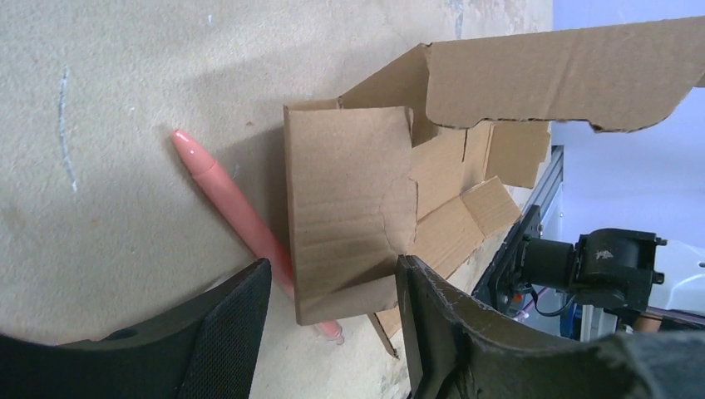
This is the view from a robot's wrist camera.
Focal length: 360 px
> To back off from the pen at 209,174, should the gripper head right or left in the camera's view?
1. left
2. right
2
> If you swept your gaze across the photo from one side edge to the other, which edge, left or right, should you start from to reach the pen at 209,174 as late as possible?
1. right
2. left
1
